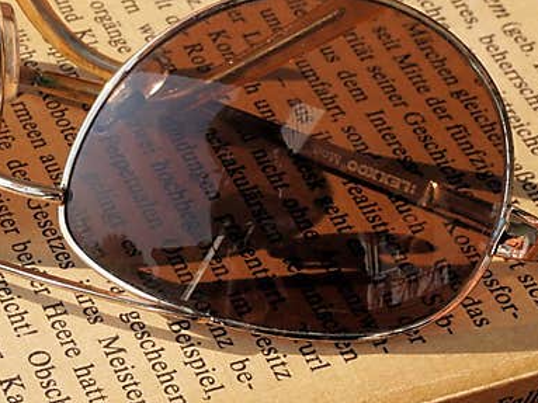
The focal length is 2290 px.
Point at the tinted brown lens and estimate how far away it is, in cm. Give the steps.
Pixel: (297, 169)
Edges: (69, 181), (503, 156)
Apparent size = √((503 - 69)² + (181 - 156)²) = 435 px
Physical size ≈ 6.1 cm
Depth = focal length · physical size / apparent size = 2290 · 6.1 / 435 = 32.1 cm
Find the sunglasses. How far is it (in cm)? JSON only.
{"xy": [162, 141], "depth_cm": 32.1}
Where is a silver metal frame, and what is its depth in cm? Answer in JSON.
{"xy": [63, 84], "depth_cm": 34.4}
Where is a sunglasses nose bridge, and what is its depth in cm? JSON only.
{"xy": [17, 184], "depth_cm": 32.7}
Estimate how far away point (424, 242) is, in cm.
32.4
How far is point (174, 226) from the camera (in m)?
0.325
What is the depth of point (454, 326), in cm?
32.4
